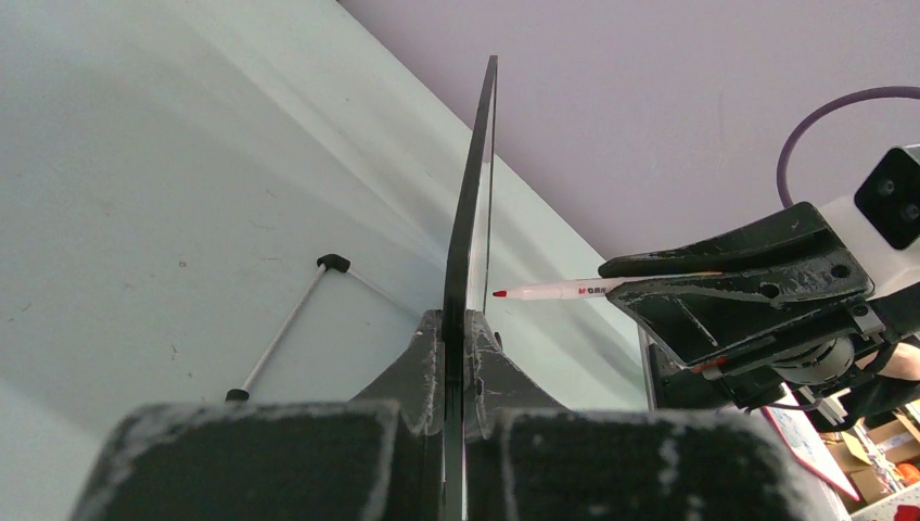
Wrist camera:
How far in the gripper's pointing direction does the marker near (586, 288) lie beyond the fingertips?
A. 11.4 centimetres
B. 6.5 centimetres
B. 6.5 centimetres
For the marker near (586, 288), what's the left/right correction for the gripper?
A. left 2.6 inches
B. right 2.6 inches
B. right 2.6 inches
